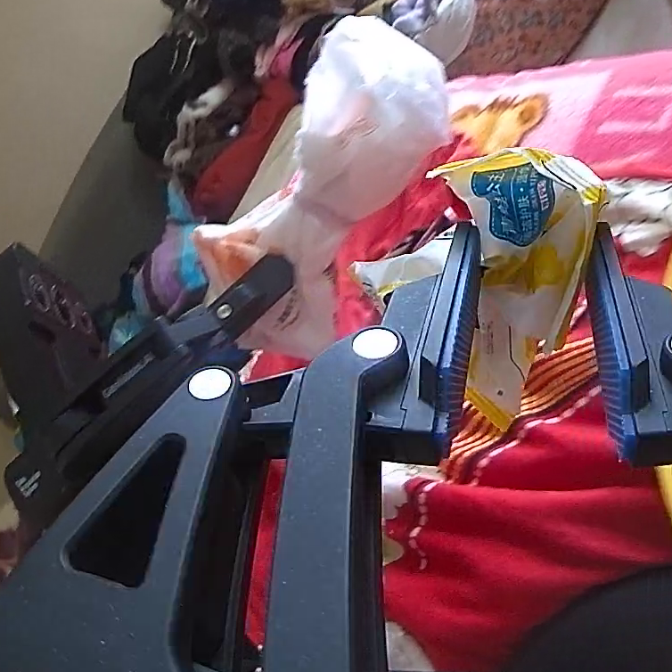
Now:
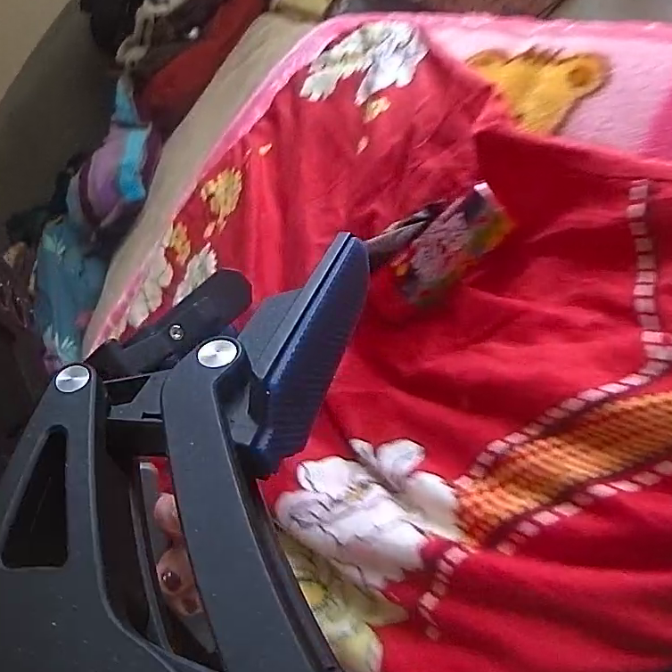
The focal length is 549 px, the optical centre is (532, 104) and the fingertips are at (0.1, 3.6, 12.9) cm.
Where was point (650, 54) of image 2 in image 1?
[578, 86]
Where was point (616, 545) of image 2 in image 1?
[544, 469]
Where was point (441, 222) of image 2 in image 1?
[422, 242]
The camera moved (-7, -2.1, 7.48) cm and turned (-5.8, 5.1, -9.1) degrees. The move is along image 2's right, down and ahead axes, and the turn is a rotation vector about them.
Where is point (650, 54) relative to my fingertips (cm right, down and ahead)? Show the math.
Match in image 1: (578, 86)
Lens distortion: small
Corrected for the turn = (578, 86) rotated by (5.8, -5.1, 9.1) degrees = (536, 34)
Parallax in x = 536 - 650 = -114 px
Pixels from centre = 536 - 532 = 4 px
Depth = (focal length × move right - pixels from centre × move ahead) / parallax = (549 × (-7) - 4 × 7.48) / (-114) = (-3843 - 29.92) / (-114) = -3872.92 / (-114) = 34.0 cm
Right of the camera ≈ 7.4 cm
Down from the camera ≈ -3.2 cm
Offset = (right, down, depth) - fingertips = (7.4, -3.2, 34.0) - (0.1, 3.6, 12.9) = (7.3, -6.8, 21.1) cm
Would closing now pinch that exact spot? no
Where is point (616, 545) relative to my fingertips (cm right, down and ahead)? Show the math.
Match in image 1: (544, 469)
Lens distortion: too large to triangulate
Depth by eye ≈ 15.4 cm
Right of the camera ≈ 3.1 cm
Down from the camera ≈ 16.5 cm
Offset = (right, down, depth) - fingertips = (3.1, 16.5, 15.4) - (0.1, 3.6, 12.9) = (3.0, 12.9, 2.5) cm
Would closing now pinch that exact spot? no
